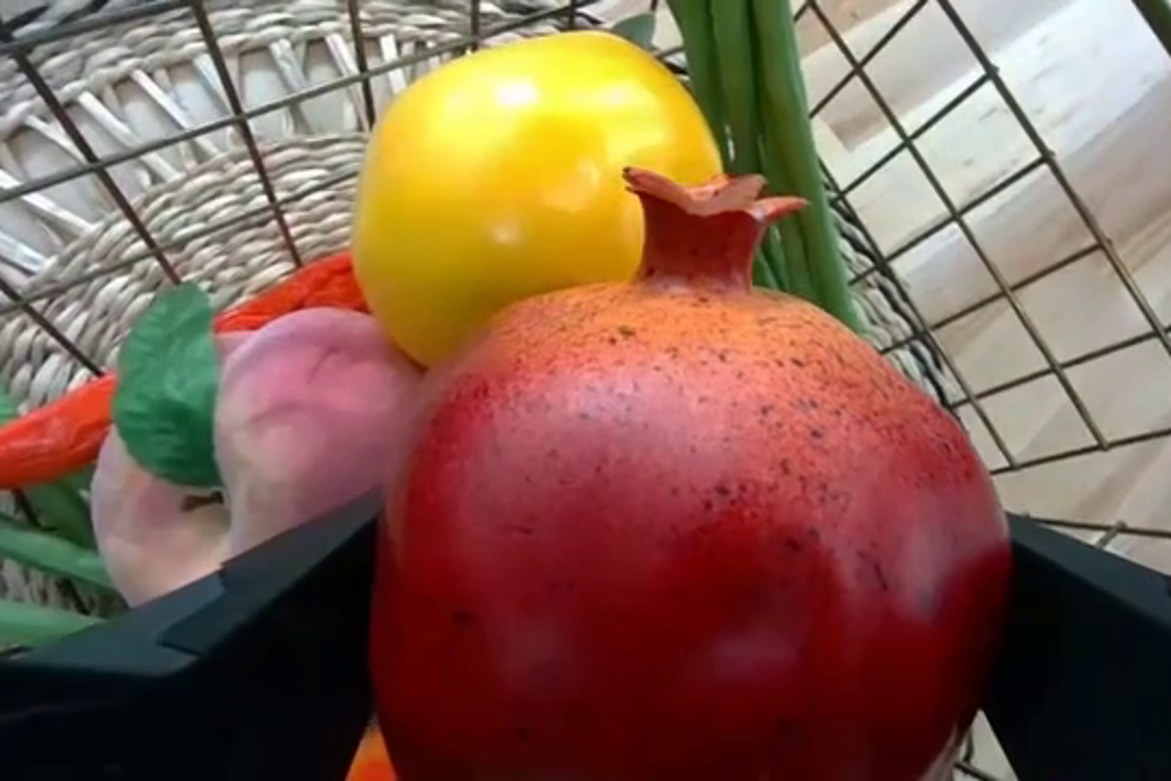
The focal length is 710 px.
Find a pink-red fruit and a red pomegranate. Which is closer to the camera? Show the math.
Pink-red fruit: pixel (311, 424), depth ≈ 12.3 cm
Red pomegranate: pixel (677, 521), depth ≈ 6.5 cm
Depths: 6.5 < 12.3
Closer to the camera: red pomegranate
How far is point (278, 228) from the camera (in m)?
0.211
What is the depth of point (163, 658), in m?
0.057
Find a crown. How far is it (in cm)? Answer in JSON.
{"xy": [703, 218], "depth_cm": 8.5}
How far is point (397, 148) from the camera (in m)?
0.117
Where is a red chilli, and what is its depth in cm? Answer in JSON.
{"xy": [50, 434], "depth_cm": 16.0}
